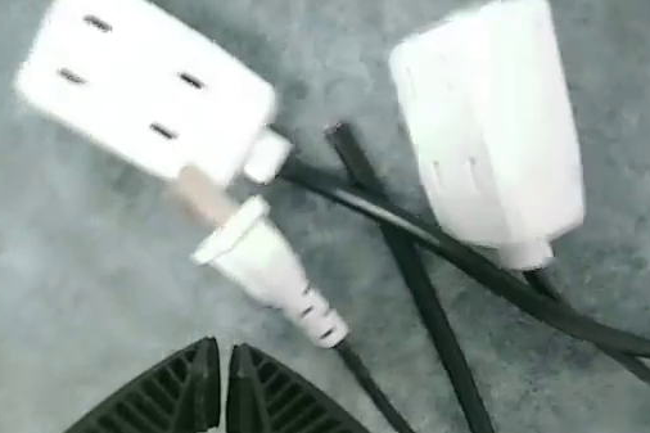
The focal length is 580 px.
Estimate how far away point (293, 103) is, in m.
0.14
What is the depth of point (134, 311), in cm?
15.1
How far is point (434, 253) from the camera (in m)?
0.14
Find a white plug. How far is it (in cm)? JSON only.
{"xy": [478, 80], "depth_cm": 11.4}
